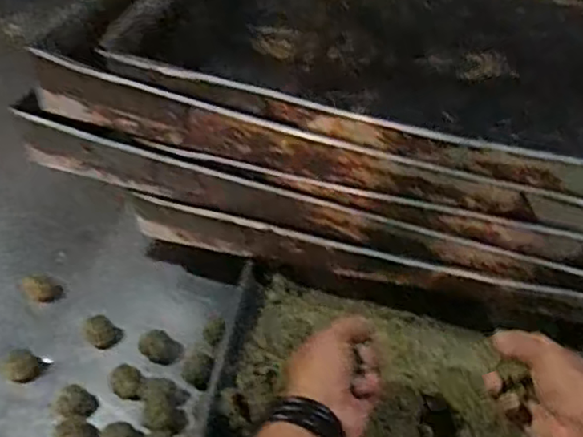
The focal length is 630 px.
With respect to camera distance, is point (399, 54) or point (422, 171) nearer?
point (422, 171)

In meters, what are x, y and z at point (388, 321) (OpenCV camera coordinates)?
(0.105, 0.110, 0.670)

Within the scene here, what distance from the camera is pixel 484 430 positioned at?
0.571m

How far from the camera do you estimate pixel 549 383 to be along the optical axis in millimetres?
478

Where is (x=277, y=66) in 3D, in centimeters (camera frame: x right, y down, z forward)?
(-1.2, -15.6, 65.6)

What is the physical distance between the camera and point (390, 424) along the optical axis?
0.567 metres

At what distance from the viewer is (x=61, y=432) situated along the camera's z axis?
0.613 metres

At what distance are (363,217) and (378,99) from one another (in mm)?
124

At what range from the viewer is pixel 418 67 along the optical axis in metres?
0.654

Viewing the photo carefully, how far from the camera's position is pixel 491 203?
532mm

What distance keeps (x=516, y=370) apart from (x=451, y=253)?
124mm

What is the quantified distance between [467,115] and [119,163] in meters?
0.343

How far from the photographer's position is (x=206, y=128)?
1.876ft

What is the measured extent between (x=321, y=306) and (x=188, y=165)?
0.687ft

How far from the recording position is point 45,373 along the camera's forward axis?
2.254 feet

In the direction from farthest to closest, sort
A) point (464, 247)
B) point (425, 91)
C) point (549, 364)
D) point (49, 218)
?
point (49, 218), point (425, 91), point (464, 247), point (549, 364)

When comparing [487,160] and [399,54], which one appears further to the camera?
[399,54]

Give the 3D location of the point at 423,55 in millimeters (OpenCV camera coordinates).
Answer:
(141, -174, 665)

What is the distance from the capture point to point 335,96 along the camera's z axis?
619 millimetres

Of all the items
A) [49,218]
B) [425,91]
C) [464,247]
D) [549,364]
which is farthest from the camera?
[49,218]

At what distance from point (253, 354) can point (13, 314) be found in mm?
291

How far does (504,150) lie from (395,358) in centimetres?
25.0

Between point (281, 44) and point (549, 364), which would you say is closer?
point (549, 364)
